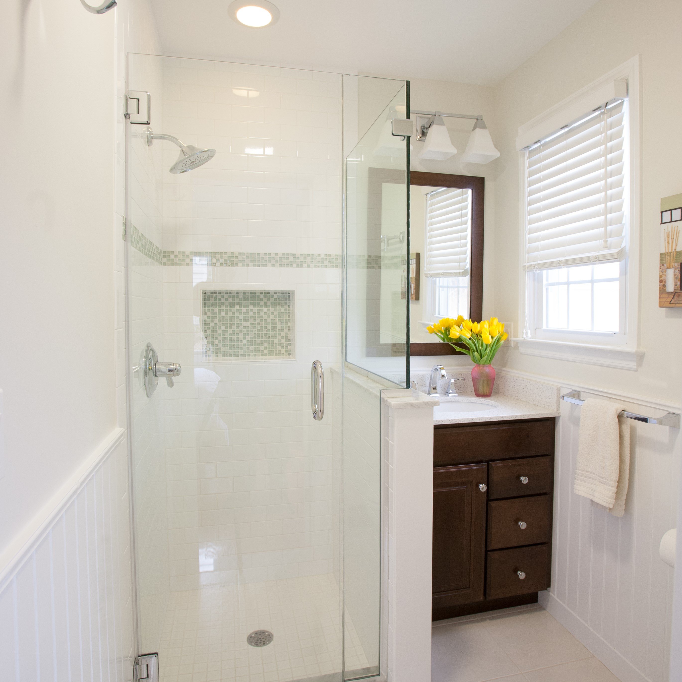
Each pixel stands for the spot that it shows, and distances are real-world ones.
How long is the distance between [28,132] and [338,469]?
144 cm

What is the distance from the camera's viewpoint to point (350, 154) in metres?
1.82

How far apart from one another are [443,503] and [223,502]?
0.91 m

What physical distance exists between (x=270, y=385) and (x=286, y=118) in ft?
3.21

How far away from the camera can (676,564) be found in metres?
0.64

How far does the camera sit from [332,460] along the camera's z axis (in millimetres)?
1845

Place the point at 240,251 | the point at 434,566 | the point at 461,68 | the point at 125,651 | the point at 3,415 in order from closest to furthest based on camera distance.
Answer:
the point at 3,415
the point at 125,651
the point at 240,251
the point at 434,566
the point at 461,68

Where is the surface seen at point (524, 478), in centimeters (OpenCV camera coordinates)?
(81, 61, 212)

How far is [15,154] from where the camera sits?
2.31 feet

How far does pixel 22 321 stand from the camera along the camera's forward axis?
0.74 meters

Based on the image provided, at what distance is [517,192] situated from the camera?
252 centimetres

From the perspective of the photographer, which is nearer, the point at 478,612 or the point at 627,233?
the point at 627,233

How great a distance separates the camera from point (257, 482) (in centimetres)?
181

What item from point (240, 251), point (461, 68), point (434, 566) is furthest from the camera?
point (461, 68)

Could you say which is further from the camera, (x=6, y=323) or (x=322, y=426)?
(x=322, y=426)

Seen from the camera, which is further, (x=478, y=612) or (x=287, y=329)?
(x=478, y=612)

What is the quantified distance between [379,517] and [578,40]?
2150 mm

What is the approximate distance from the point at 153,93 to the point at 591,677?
8.56 feet

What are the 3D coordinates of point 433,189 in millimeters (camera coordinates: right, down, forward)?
(507, -829, 2629)

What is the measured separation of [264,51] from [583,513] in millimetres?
2543

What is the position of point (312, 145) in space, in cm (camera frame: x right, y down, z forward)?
(-11, -73, 181)

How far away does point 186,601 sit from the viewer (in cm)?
174

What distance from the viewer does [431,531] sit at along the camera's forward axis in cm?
162
